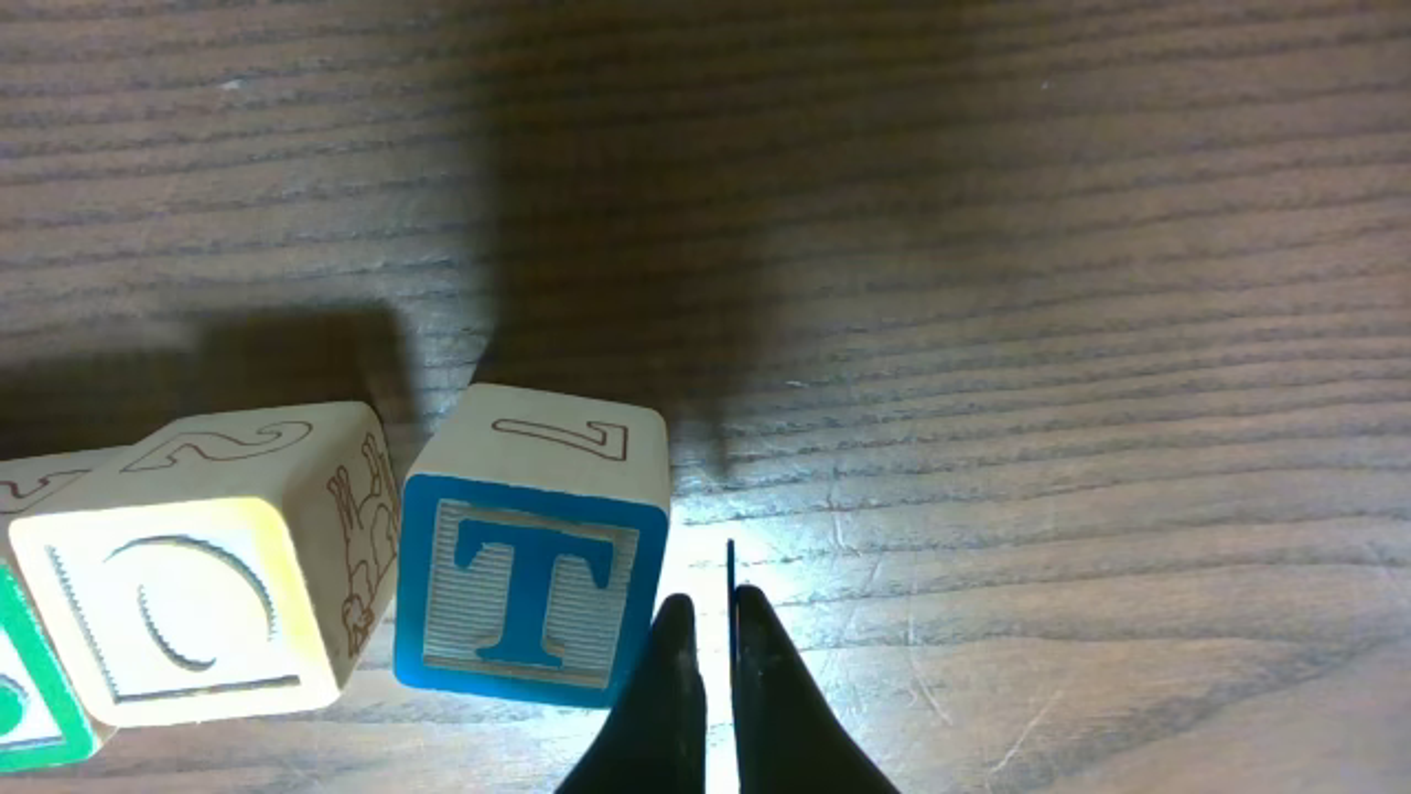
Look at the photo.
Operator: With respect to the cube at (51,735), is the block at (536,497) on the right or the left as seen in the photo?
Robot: right
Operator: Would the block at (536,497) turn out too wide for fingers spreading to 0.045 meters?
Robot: no
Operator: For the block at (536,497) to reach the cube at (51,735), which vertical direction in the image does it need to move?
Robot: down
